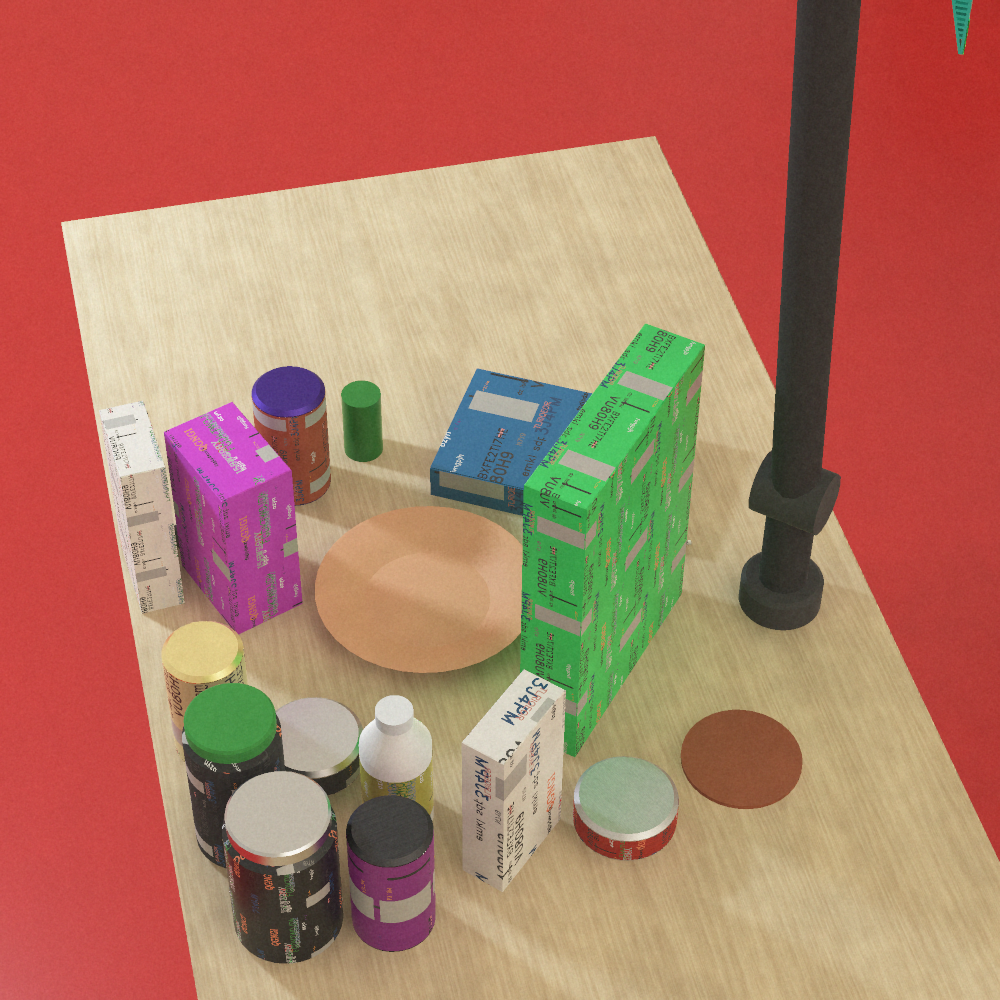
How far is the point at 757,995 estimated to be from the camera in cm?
178.4

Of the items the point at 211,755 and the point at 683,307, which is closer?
the point at 211,755

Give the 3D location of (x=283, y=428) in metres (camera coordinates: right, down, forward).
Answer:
(-0.193, -0.064, 2.067)

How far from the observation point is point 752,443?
2.205m

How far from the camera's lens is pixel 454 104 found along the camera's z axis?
3.714 meters

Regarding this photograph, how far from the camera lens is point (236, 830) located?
1.713 meters

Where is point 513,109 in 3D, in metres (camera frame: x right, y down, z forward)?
(0.022, -0.625, 3.706)

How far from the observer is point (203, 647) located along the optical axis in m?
1.864

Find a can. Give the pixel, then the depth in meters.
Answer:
[295, 426], 2.066 meters

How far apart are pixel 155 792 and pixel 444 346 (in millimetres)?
771

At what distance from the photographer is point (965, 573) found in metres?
3.016

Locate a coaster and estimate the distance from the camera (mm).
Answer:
(741, 759), 1937 mm

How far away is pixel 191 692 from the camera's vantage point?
1.853 m

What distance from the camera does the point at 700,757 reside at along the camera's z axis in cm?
193.9

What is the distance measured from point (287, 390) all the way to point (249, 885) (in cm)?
51.8

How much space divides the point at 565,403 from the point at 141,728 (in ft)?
2.927

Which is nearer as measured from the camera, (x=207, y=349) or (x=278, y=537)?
(x=278, y=537)

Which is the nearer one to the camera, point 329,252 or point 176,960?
point 329,252

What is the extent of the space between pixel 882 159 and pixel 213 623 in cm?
203.0
